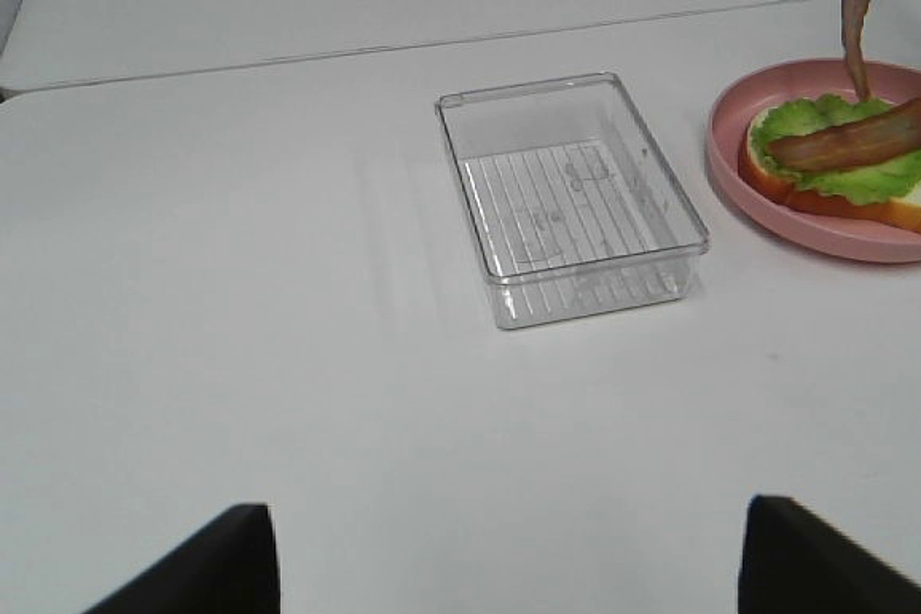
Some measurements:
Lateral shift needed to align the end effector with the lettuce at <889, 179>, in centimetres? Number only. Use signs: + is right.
22.0

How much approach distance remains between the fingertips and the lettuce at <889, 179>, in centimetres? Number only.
34.5

